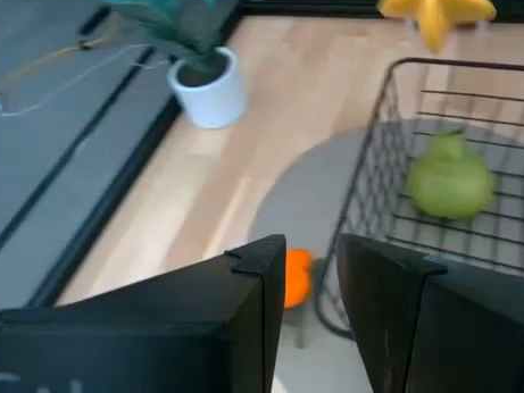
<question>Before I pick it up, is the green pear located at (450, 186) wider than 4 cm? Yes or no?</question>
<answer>Yes</answer>
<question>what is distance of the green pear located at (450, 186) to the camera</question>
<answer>Approximately 353 mm</answer>
